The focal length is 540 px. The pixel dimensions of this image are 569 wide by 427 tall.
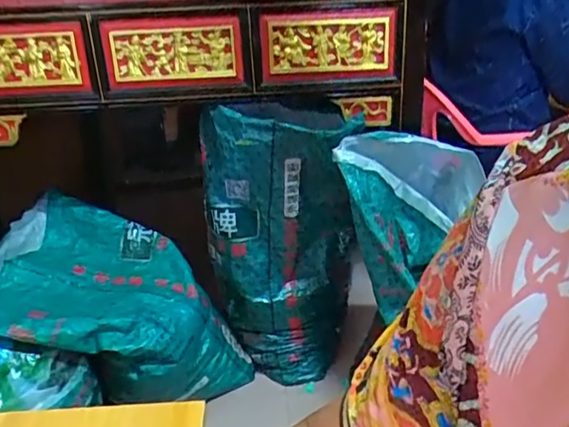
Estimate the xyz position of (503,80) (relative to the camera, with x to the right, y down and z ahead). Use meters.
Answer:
(0.467, -0.284, 1.151)

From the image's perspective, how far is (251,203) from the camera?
105.6 centimetres

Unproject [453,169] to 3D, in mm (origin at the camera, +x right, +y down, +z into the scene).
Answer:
(333, -87, 1061)

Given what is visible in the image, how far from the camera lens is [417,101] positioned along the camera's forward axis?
3.381ft

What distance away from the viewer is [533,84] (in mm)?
1184

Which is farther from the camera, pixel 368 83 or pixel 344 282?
pixel 344 282

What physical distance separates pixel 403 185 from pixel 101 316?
0.617 m

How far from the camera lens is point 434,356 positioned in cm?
26.7

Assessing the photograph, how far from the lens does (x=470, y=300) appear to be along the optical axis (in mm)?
241

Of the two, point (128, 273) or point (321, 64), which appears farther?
point (128, 273)

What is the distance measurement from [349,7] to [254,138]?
0.911 ft

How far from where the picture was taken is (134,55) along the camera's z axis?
3.037 ft

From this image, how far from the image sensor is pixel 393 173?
3.337ft

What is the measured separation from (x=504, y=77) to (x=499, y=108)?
6.8cm

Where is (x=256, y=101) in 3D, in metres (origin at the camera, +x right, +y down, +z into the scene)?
(-0.051, -0.206, 0.995)

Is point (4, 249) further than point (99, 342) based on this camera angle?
Yes

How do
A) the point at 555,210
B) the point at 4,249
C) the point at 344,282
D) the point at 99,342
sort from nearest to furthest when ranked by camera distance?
the point at 555,210 < the point at 99,342 < the point at 4,249 < the point at 344,282

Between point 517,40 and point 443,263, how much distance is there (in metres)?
0.994

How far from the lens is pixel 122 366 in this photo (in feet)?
3.313

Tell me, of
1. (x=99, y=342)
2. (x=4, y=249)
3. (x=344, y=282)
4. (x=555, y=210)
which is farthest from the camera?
(x=344, y=282)

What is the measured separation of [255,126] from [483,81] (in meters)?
0.513

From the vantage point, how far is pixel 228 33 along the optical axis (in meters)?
0.887

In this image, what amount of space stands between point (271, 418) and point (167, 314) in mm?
337
